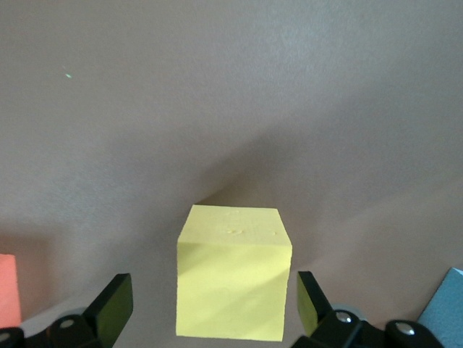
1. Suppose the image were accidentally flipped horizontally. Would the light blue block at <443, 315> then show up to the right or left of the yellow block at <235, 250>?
left
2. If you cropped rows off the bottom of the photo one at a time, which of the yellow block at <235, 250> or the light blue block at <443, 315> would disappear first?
the light blue block
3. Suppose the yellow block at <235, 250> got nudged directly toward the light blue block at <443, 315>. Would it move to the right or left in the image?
right
